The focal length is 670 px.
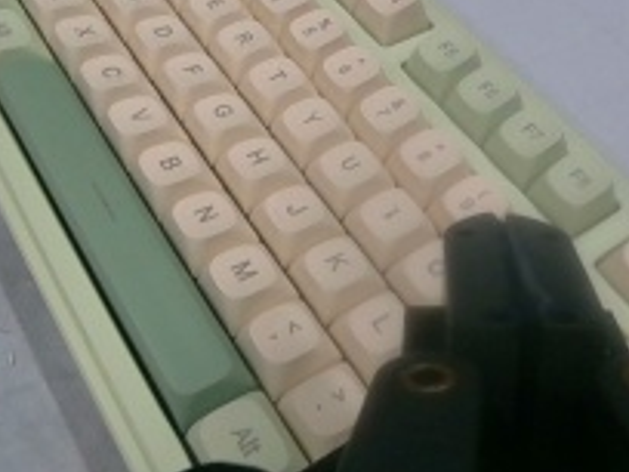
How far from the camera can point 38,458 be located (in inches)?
6.49

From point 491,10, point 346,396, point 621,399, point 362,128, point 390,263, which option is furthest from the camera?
point 491,10

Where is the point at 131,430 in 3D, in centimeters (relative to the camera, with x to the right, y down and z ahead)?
(-3.7, 4.0, 14.7)

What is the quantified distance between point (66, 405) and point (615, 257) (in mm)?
137

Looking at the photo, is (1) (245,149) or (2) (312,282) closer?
(2) (312,282)

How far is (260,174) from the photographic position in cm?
17.5

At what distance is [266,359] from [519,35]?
0.18 m

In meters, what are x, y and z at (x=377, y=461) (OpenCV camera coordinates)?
(0.006, 0.020, 0.060)

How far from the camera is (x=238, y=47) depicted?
20.3cm

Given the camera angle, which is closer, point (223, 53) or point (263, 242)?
point (263, 242)

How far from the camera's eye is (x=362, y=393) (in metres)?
0.14

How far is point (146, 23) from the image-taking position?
20.9cm

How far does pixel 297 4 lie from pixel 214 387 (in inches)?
4.78

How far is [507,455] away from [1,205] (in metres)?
0.15

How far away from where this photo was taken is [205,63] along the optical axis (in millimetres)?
200

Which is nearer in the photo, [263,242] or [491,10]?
[263,242]

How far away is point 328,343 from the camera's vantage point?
0.493 feet

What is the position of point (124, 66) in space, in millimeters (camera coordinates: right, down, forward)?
(-51, -47, 199)

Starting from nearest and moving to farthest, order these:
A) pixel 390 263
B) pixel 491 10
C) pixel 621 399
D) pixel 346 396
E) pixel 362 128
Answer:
pixel 621 399, pixel 346 396, pixel 390 263, pixel 362 128, pixel 491 10

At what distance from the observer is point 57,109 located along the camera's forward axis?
0.19 m

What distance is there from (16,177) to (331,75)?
0.09 metres

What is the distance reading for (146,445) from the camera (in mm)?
145

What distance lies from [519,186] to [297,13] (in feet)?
0.29
